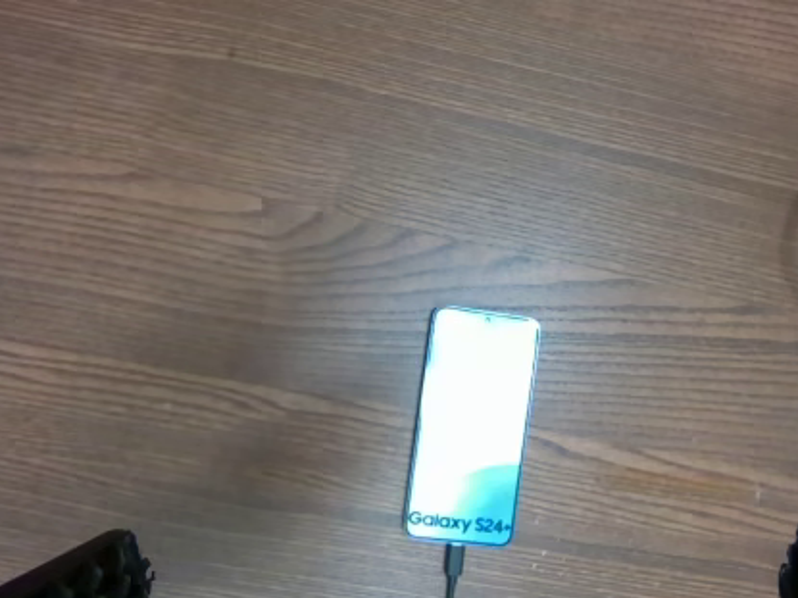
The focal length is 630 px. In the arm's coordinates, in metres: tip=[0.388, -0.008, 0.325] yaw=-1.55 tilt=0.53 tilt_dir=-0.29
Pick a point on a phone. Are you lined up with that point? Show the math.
Phone: pixel (473, 416)
Where the gripper would land: (357, 418)
Error right in the picture ≈ 0.078 m
Error up in the picture ≈ 0.002 m
Picture right, in the arm's axes = (cos(yaw), sin(yaw)) = (cos(-1.55), sin(-1.55)) = (0.021, -1.000)
Picture up, in the arm's axes = (-sin(yaw), cos(yaw)) = (1.000, 0.021)
Move = error right · picture right + error up · picture up = 0.078 · (0.021, -1.000) + 0.002 · (1.000, 0.021) = (0.004, -0.078) m
Target = tip + move = (0.388, -0.008) + (0.004, -0.078) = (0.392, -0.086) m
Distance to move = √(0.004² + (-0.078)²) = 0.078 m
Lined up (within 0.02 m)? 0.078 ≥ 0.02, so no
